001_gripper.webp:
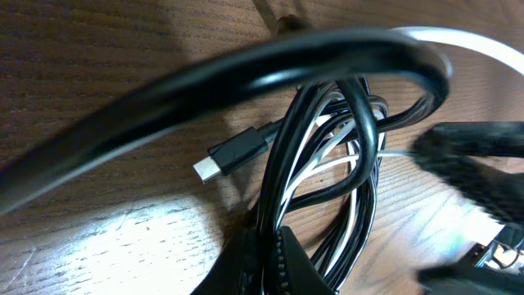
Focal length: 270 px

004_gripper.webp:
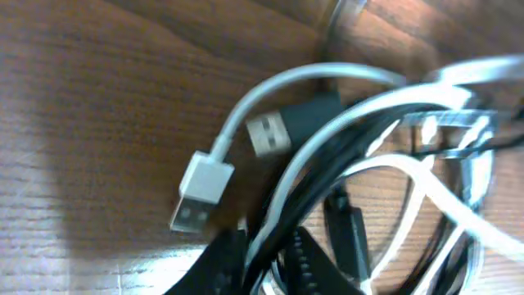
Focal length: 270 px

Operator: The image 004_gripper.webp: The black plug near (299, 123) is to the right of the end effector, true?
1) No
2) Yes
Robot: 2)
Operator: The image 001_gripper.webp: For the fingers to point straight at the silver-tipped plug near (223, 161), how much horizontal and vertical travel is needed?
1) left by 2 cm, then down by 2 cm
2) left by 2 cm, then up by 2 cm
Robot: 2)
